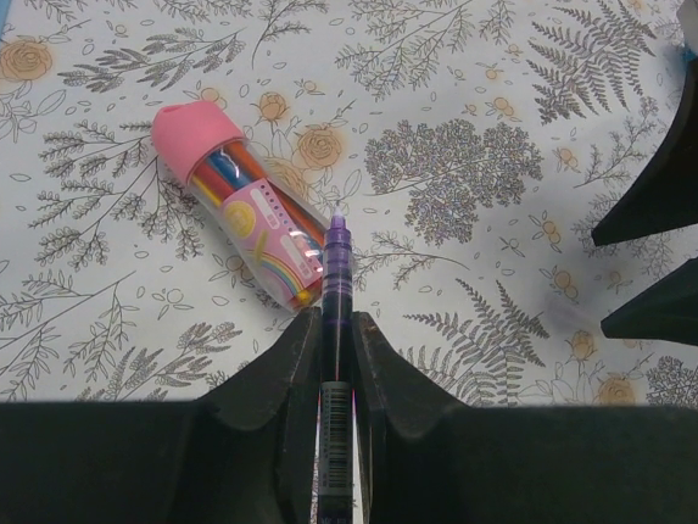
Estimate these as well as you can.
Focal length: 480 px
1. Quick one: the spot at pixel (597, 196) or the spot at pixel (280, 267), which is farther out from the camera? Use a full sentence.
Looking at the spot at pixel (280, 267) and the spot at pixel (597, 196), the one further back is the spot at pixel (597, 196).
2. Are the camera and the spot at pixel (307, 115) separated by more than 20 centimetres? Return a boolean.
true
3. Can you tell me which is farther away, the spot at pixel (670, 391) or the spot at pixel (178, 263)? Use a full sentence.
Ranking the spot at pixel (670, 391) and the spot at pixel (178, 263) by depth, the farther comes out as the spot at pixel (670, 391).
